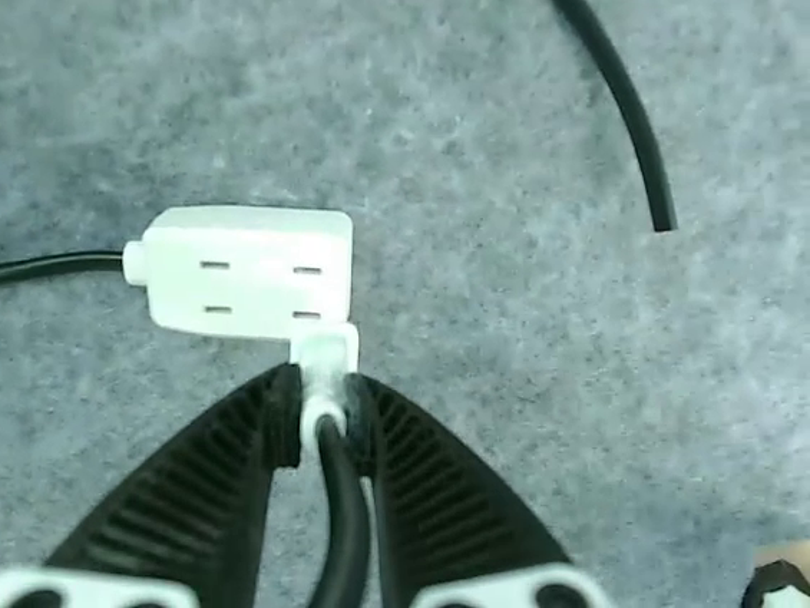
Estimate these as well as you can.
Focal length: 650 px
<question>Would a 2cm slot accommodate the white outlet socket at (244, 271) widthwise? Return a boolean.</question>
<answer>false</answer>
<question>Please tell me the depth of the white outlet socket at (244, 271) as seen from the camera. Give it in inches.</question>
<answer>around 5.9in</answer>
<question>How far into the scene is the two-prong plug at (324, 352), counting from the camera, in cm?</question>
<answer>around 14.3cm</answer>
